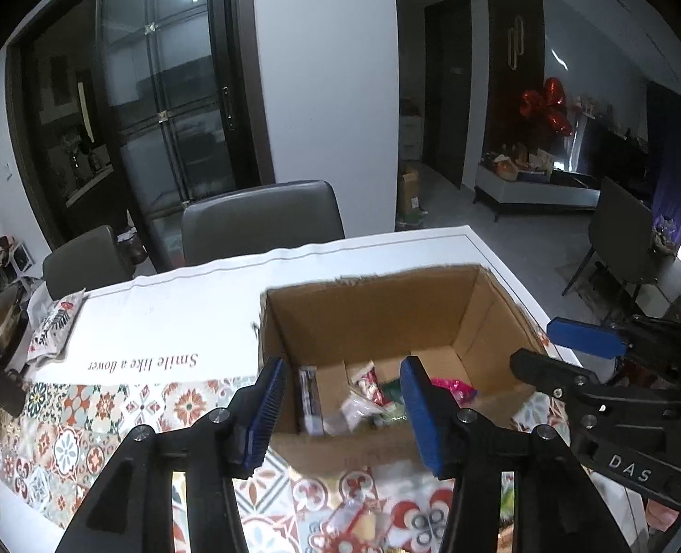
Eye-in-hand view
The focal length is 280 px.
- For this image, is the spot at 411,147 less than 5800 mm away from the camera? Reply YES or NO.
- YES
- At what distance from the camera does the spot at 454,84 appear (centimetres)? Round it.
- ~214 cm
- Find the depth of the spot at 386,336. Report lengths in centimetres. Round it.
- ~32 cm
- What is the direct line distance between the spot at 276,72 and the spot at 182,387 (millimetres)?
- ~1145 mm
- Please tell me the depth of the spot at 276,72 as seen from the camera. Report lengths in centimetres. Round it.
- ~90 cm
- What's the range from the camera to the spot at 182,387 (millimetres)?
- ~337 mm
